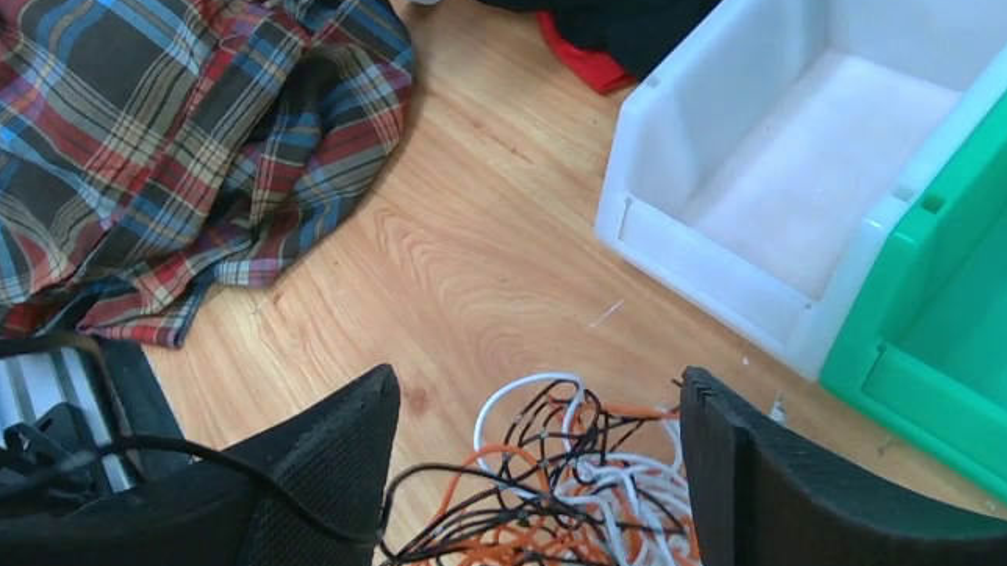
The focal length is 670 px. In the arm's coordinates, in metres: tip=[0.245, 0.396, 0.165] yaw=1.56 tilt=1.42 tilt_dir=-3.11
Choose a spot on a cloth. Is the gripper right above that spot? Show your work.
Cloth: pixel (185, 91)
Going straight down, the gripper lands at: (664, 527)
Gap right in the picture ≈ -0.239 m
Gap up in the picture ≈ 0.234 m
Picture right, in the arm's axes = (cos(yaw), sin(yaw)) = (cos(1.56), sin(1.56)) = (0.011, 1.000)
Picture up, in the arm's axes = (-sin(yaw), cos(yaw)) = (-1.000, 0.011)
Move = gap right · picture right + gap up · picture up = -0.239 · (0.011, 1.000) + 0.234 · (-1.000, 0.011) = (-0.237, -0.236) m
New position = tip + move = (0.245, 0.396) + (-0.237, -0.236) = (0.008, 0.160) m
Length of the move = √((-0.237)² + (-0.236)²) = 0.334 m
Lined up (within 0.02 m)? 0.334 ≥ 0.02, so no
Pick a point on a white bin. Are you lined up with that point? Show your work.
White bin: pixel (796, 121)
Going straight down, the gripper lands at: (664, 527)
Gap right in the picture ≈ 0.084 m
Gap up in the picture ≈ 0.196 m
Picture right, in the arm's axes = (cos(yaw), sin(yaw)) = (cos(1.56), sin(1.56)) = (0.011, 1.000)
Picture up, in the arm's axes = (-sin(yaw), cos(yaw)) = (-1.000, 0.011)
Move = gap right · picture right + gap up · picture up = 0.084 · (0.011, 1.000) + 0.196 · (-1.000, 0.011) = (-0.195, 0.086) m
New position = tip + move = (0.245, 0.396) + (-0.195, 0.086) = (0.050, 0.482) m
Length of the move = √((-0.195)² + 0.086²) = 0.213 m
Lined up (within 0.02 m)? 0.213 ≥ 0.02, so no
